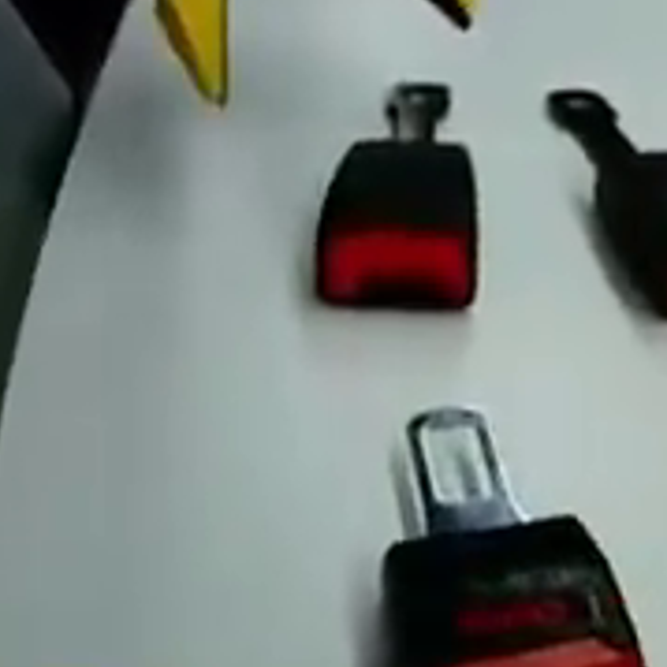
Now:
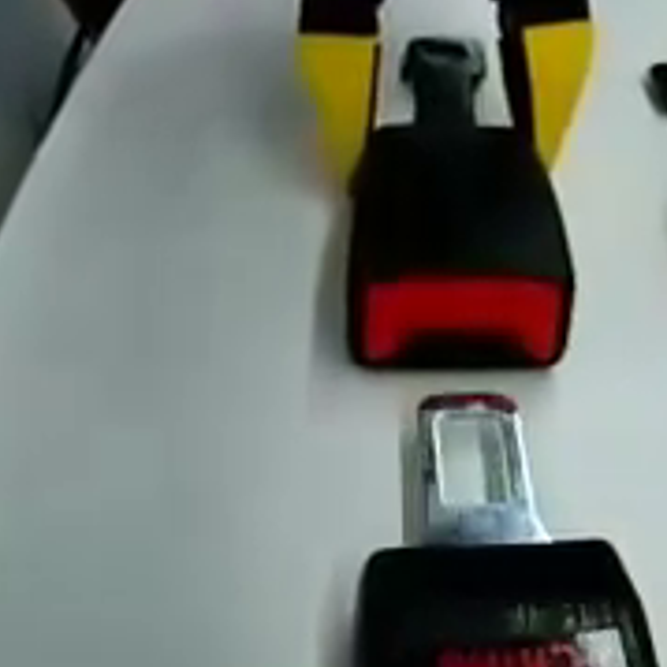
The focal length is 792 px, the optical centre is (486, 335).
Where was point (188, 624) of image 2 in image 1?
[251, 502]
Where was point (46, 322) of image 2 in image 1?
[91, 310]
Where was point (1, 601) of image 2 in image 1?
[91, 511]
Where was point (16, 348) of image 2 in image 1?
[69, 331]
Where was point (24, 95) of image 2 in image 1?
[22, 147]
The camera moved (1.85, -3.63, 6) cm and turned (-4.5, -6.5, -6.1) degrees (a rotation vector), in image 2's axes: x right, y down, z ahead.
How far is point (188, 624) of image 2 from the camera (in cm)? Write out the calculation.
Same point in image 1: (251, 502)
Lens distortion: too large to triangulate
Depth by eye ≈ 14.5 cm
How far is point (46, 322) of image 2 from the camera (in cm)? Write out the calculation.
Same point in image 1: (91, 310)
Lens distortion: too large to triangulate
Depth by eye ≈ 19.1 cm
